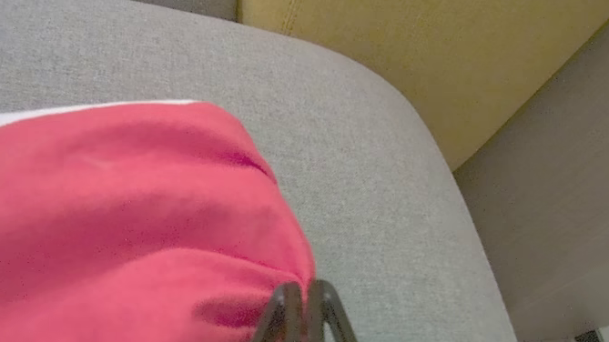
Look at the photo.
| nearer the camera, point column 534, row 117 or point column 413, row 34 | Point column 413, row 34. |
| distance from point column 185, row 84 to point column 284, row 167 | 7cm. |
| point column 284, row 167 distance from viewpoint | 23cm. |
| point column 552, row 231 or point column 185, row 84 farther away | Point column 552, row 231. |
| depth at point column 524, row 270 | 49cm. |
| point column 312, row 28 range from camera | 39cm. |
